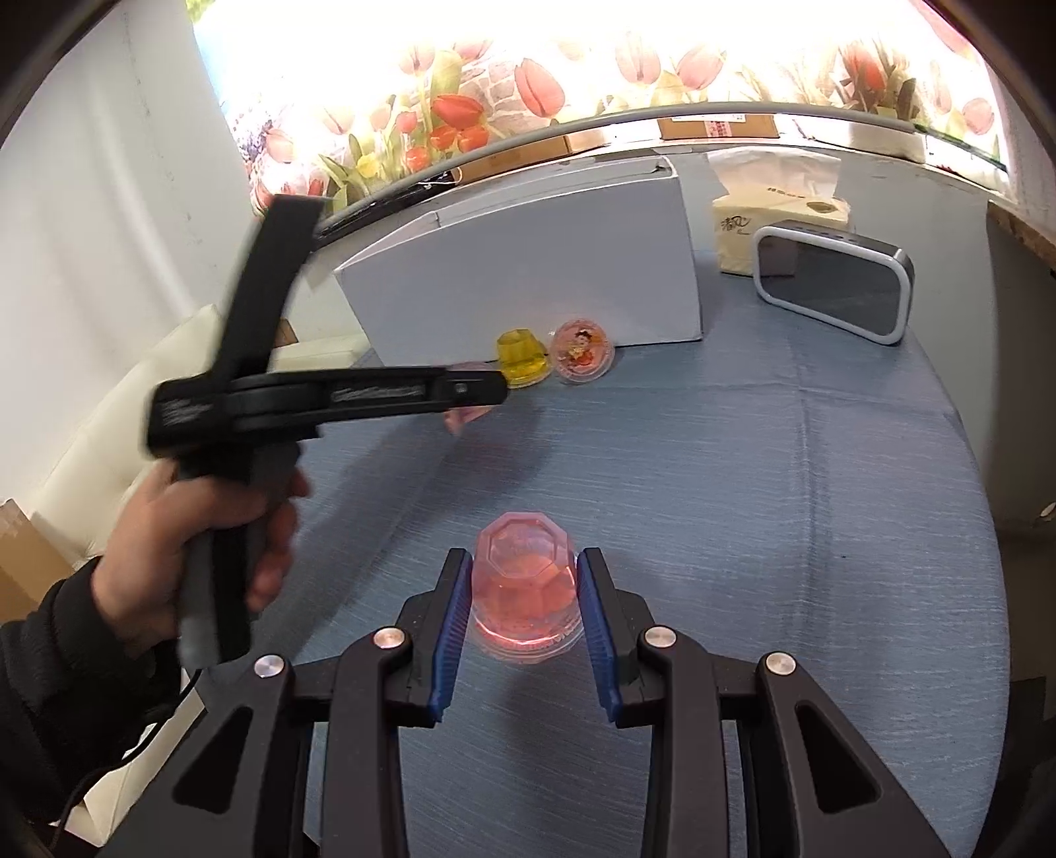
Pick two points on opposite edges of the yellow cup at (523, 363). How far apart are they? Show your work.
Actual size ≈ 4.4 cm
Endpoints: (515, 329), (529, 386)
Size in pixels = √((529 − 515)² + (386 − 329)²) = 59 px
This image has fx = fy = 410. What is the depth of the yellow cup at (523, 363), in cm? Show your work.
Depth = focal length × actual size ÷ size in pixels = 410 × 4.4 ÷ 59 = 30.6 cm
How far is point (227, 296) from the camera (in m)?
1.091
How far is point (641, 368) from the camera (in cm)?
26.2
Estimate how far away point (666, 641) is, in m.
0.073
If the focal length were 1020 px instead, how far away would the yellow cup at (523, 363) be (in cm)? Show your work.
Depth = focal length × actual size ÷ size in pixels = 1020 × 4.4 ÷ 59 = 76.1 cm
